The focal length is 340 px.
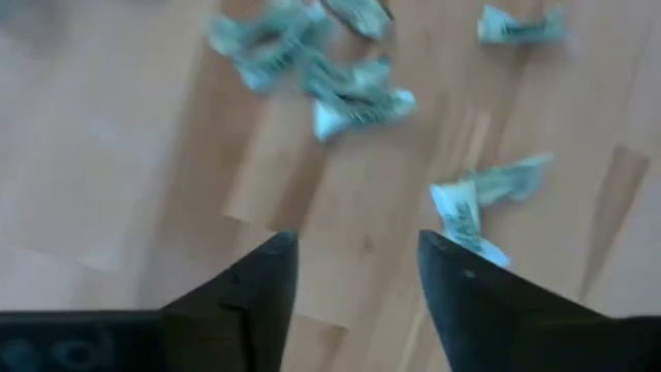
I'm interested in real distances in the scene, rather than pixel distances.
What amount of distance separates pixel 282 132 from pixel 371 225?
2.94 inches

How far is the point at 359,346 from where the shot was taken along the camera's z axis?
199mm

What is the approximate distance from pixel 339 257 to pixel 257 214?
0.053 metres

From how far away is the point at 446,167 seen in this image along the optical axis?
0.680ft

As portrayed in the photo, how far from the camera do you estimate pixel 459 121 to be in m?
0.209

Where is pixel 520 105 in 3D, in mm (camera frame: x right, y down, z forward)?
(122, -55, 216)

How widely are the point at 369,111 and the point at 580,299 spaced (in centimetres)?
19.6

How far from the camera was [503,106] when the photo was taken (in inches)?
8.43

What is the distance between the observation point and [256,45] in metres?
0.179

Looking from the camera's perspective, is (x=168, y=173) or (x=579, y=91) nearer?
(x=168, y=173)

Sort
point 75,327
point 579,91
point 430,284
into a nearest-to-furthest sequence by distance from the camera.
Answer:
point 75,327
point 430,284
point 579,91

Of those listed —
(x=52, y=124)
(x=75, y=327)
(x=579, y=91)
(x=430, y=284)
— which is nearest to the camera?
(x=75, y=327)

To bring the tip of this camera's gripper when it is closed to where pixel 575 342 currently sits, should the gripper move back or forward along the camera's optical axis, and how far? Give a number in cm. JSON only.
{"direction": "back", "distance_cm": 6.2}

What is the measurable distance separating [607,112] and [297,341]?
257 millimetres

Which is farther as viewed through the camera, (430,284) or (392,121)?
(392,121)

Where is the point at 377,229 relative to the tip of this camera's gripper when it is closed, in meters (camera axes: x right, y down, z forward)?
(0.016, 0.005, 0.090)

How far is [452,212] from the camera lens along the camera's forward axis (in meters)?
0.197

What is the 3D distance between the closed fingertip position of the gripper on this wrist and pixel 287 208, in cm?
8.8

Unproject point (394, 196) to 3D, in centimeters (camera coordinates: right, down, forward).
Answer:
(3.7, 0.4, 20.1)

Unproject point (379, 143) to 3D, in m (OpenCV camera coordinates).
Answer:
(0.028, -0.028, 0.199)

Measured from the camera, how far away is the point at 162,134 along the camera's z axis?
6.96 inches

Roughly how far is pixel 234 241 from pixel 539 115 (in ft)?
0.685

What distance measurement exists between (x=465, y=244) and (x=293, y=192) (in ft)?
0.347

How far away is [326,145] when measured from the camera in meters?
0.193

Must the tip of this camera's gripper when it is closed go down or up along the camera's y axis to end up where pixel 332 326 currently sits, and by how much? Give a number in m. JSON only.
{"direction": "down", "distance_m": 0.061}

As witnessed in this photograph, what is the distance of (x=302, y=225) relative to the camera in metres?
0.191

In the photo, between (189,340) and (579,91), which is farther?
(579,91)
